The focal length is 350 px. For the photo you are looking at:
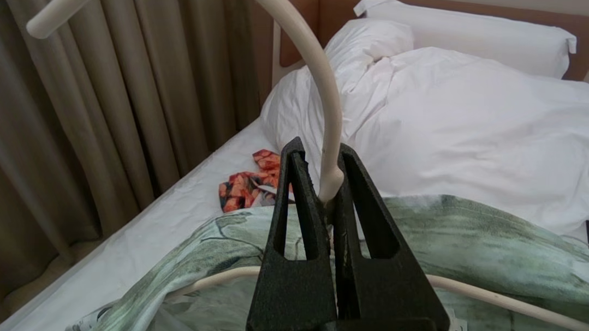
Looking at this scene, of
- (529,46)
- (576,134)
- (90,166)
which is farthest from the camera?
(90,166)

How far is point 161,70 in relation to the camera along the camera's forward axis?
1721 millimetres

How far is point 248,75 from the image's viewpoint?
7.000ft

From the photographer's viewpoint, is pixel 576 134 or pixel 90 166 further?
pixel 90 166

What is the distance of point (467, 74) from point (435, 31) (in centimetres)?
46.0

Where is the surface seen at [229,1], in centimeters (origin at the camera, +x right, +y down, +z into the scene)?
(-36.3, -91.4, 193.6)

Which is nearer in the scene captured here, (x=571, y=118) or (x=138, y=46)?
(x=571, y=118)

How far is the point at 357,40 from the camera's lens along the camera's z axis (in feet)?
3.428

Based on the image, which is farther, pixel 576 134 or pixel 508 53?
pixel 508 53

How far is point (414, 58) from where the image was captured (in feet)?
3.280

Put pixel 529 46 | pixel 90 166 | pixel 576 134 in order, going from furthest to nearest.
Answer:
pixel 90 166, pixel 529 46, pixel 576 134

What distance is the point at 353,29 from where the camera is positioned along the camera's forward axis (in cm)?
112.7

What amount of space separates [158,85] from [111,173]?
47.9cm

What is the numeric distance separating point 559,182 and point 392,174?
15.41 inches

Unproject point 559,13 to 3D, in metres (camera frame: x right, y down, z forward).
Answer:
(0.971, -0.556, 1.270)

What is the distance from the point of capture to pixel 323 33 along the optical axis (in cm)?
167.0

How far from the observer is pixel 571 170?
2.786 ft

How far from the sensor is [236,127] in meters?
2.238

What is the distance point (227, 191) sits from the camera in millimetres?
1074

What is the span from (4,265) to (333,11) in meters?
1.846

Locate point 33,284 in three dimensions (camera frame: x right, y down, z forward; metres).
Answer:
(-1.196, 0.548, 1.586)

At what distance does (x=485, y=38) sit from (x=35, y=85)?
1738mm

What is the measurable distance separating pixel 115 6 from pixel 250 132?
2.585ft
